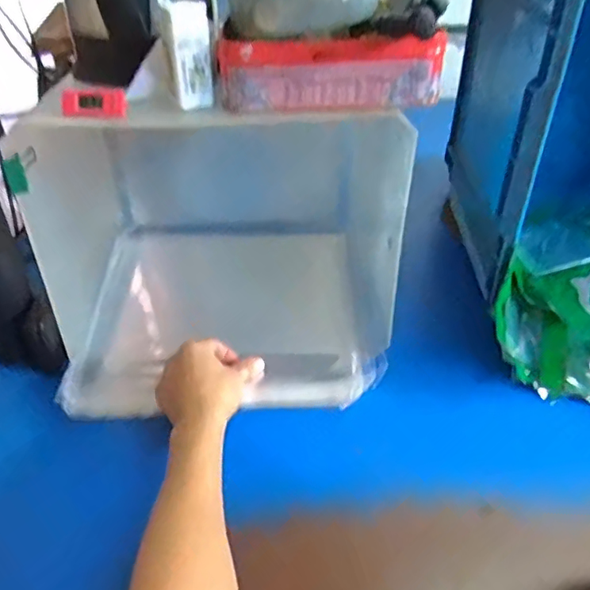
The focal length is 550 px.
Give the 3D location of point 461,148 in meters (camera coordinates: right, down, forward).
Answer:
(0.262, -0.231, 0.867)

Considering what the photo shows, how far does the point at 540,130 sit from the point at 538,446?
33.3 cm

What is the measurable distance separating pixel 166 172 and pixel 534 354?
1.772 feet

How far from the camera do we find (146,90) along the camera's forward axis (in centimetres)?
50.0

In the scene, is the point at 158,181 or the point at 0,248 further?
the point at 158,181

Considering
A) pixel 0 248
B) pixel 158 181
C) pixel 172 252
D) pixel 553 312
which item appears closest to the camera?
pixel 0 248

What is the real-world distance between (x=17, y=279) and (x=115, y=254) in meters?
0.190

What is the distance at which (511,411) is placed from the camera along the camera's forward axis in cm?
60.2

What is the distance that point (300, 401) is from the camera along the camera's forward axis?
58.0 cm

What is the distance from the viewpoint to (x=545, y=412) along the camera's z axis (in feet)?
1.920

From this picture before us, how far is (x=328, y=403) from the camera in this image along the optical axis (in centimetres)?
57.9

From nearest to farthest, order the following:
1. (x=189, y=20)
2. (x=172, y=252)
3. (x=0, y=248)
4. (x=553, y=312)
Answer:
(x=189, y=20) → (x=0, y=248) → (x=553, y=312) → (x=172, y=252)

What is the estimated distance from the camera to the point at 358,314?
747mm

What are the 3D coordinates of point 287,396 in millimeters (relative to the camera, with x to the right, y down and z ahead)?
(-8, 109, 585)

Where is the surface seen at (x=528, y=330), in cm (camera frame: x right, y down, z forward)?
(26.4, 4.0, 62.0)

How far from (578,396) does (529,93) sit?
0.313 m

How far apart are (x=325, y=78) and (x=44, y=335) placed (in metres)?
0.388

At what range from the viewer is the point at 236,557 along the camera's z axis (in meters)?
0.413

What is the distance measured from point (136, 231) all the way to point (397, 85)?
0.501 metres

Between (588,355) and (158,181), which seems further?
(158,181)

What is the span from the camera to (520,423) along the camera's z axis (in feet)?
1.972

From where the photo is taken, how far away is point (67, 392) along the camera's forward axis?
0.568 m

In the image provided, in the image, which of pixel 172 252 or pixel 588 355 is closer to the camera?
pixel 588 355
